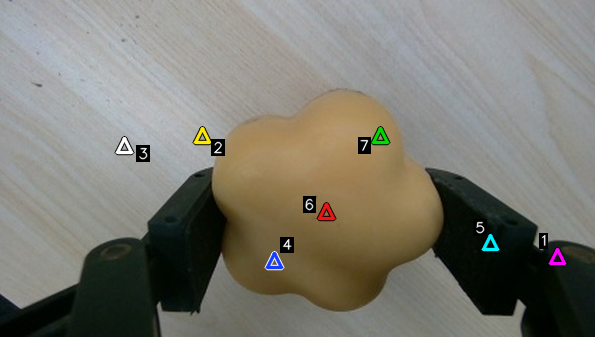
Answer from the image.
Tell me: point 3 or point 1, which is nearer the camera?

Point 1

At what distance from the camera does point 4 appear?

8.1 cm

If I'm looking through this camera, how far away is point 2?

14.4 cm

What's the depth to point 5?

6.8 cm

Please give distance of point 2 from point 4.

8.4 cm

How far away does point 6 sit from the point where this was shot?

7.2 cm

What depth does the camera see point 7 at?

7.1 cm

